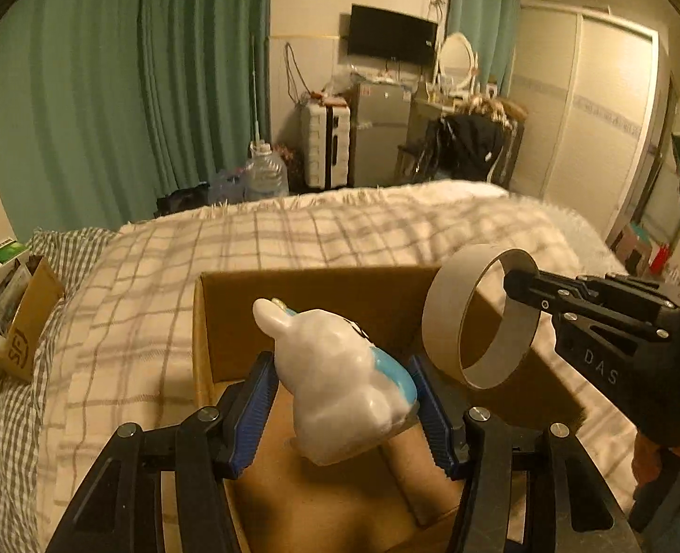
depth at pixel (223, 163): 2.0 metres
pixel (556, 142) to pixel (282, 81) dist: 2.3 metres
sensor-to-pixel (268, 123) distance: 1.9 metres
how much farther pixel (572, 140) is than pixel (449, 284): 1.5 metres
pixel (282, 81) depth (from camera): 1.7 metres
